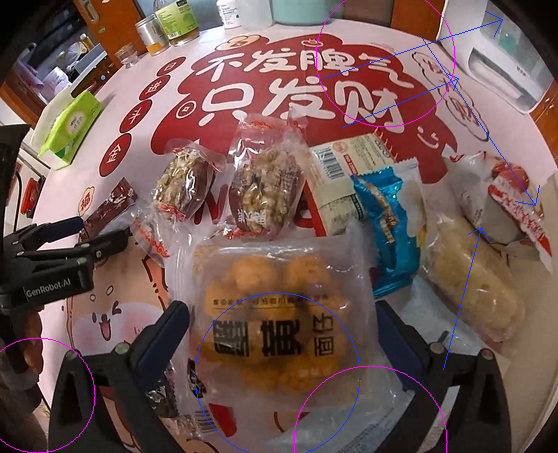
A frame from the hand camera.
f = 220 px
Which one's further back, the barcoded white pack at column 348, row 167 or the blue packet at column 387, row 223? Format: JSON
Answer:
{"value": "barcoded white pack"}
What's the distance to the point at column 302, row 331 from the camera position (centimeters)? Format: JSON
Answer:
{"value_cm": 8.2}
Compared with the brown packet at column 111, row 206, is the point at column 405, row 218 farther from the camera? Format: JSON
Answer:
{"value": false}
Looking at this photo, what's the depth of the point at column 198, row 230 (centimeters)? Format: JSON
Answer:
{"value_cm": 14.3}
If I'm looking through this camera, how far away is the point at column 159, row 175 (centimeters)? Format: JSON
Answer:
{"value_cm": 16.2}
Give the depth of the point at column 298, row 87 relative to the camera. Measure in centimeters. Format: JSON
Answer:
{"value_cm": 17.5}
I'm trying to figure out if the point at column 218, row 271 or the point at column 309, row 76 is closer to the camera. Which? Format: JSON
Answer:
{"value": "point at column 218, row 271"}
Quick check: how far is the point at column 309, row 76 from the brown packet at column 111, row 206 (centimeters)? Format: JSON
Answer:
{"value_cm": 23.8}
